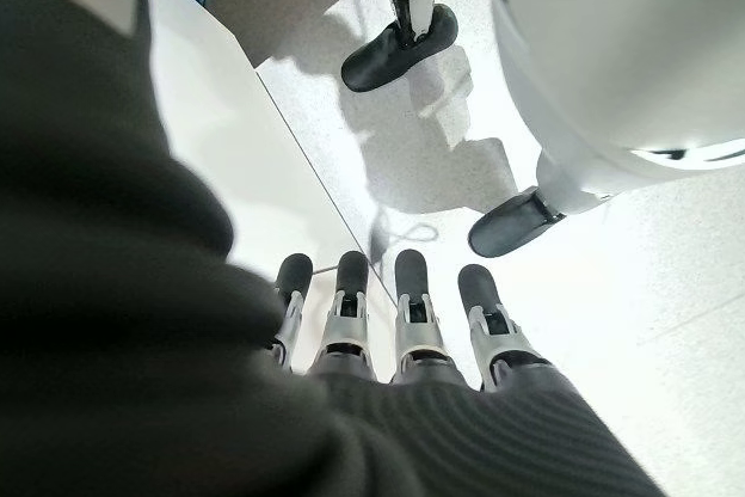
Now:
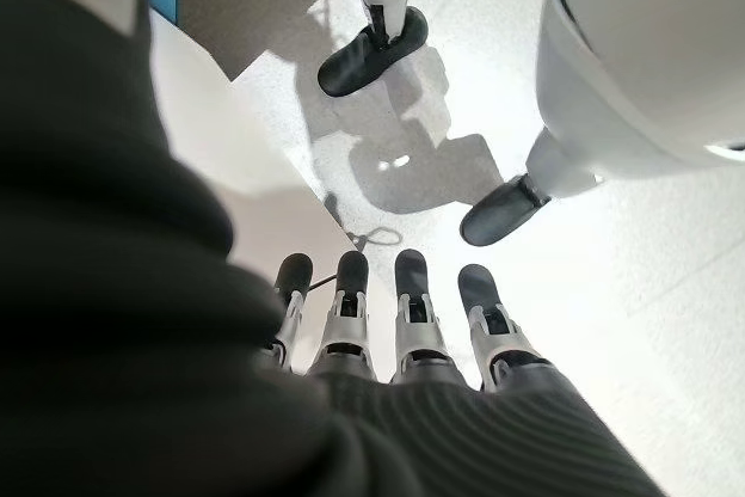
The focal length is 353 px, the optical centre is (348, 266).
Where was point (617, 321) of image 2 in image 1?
[625, 350]
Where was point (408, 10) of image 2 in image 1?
[437, 7]
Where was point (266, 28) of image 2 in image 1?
[295, 16]
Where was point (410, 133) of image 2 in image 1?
[427, 133]
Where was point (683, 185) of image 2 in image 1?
[713, 214]
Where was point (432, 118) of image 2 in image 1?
[452, 120]
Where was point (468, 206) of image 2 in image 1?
[479, 213]
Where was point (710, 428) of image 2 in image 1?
[711, 473]
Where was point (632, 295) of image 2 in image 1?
[643, 325]
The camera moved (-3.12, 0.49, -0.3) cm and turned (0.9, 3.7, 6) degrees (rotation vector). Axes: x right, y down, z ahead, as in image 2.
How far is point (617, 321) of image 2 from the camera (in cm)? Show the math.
Same point in image 1: (625, 350)
Lens distortion: small
Corrected for the turn = (625, 350) rotated by (-0.9, -3.7, -6) degrees = (598, 325)
Shift in x = 598 - 617 = -19 px
Pixels from centre = 598 - 348 = 250 px
Depth = (focal length × move right - pixels from centre × move ahead) / shift = (353 × (-3.12) - 250 × (-0.3)) / (-19) = (-1101.36 - (-75)) / (-19) = -1026.36 / (-19) = 54.0 cm
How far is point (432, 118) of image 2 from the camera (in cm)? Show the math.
Same point in image 1: (452, 120)
Lens distortion: small
Corrected for the turn = (452, 120) rotated by (-0.9, -3.7, -6) degrees = (412, 120)
Shift in x = 412 - 432 = -20 px
Pixels from centre = 412 - 348 = 64 px
Depth = (focal length × move right - pixels from centre × move ahead) / shift = (353 × (-3.12) - 64 × (-0.3)) / (-20) = (-1101.36 - (-19.2)) / (-20) = -1082.16 / (-20) = 54.1 cm
